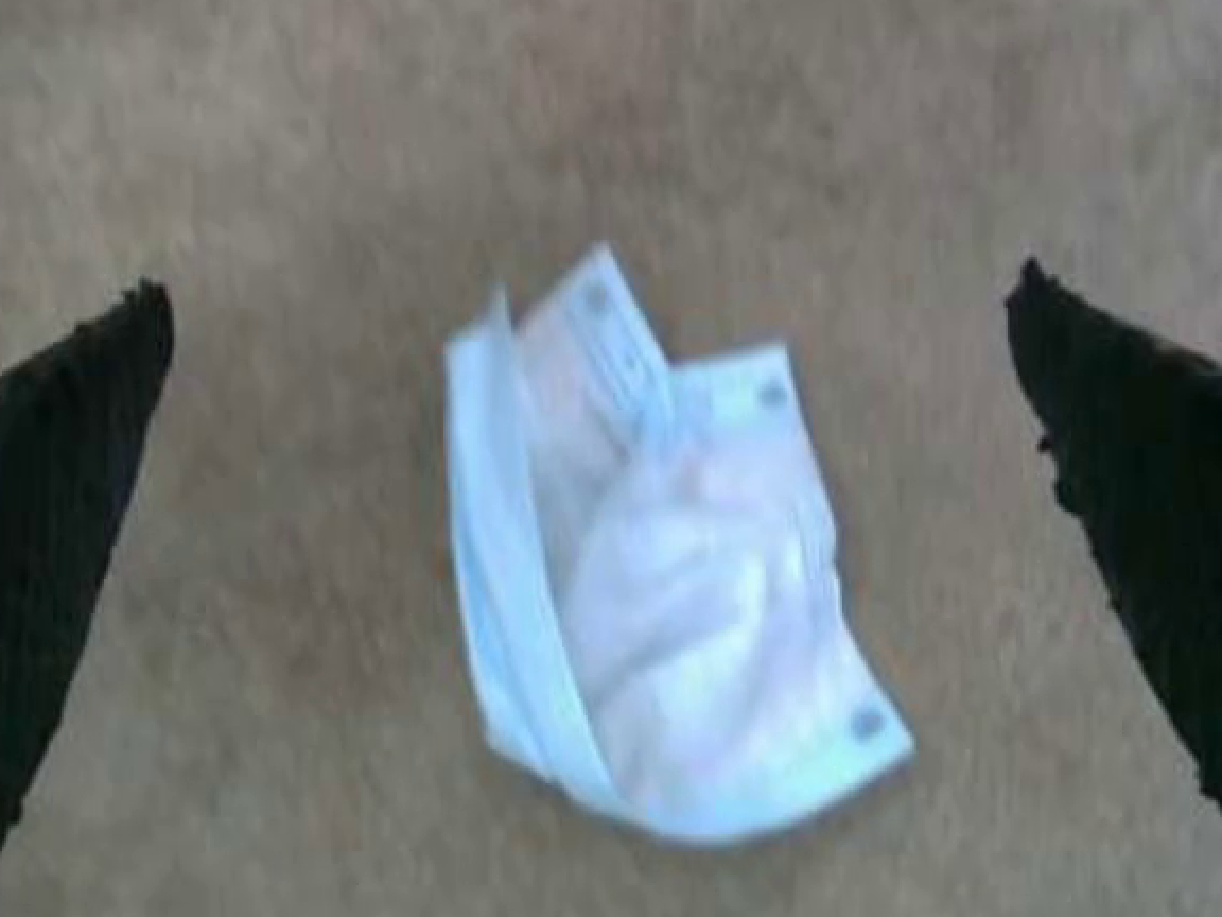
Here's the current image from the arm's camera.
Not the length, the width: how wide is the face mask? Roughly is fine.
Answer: 90 millimeters.
